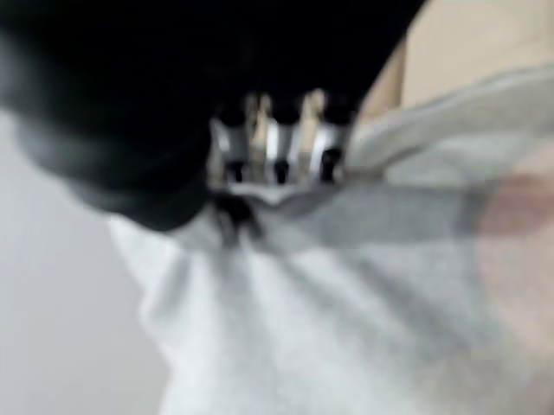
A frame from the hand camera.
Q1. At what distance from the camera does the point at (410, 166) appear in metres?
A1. 0.136

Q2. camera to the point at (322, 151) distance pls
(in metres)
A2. 0.116

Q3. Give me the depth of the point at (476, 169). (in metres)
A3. 0.127

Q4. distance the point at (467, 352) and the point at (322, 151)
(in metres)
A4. 0.095

